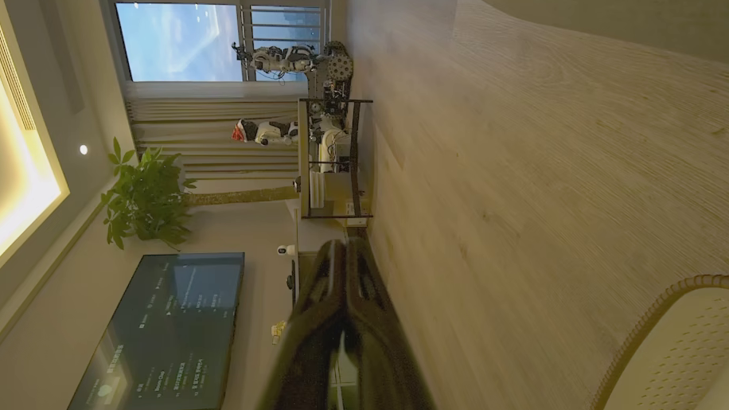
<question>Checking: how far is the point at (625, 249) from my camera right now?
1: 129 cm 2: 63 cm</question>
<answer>2</answer>
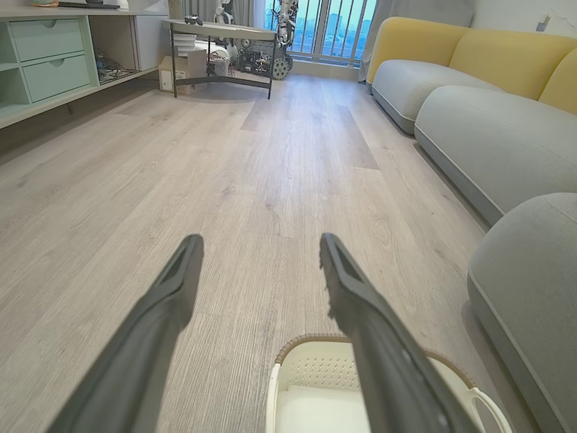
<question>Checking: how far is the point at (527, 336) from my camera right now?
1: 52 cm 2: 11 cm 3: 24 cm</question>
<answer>1</answer>
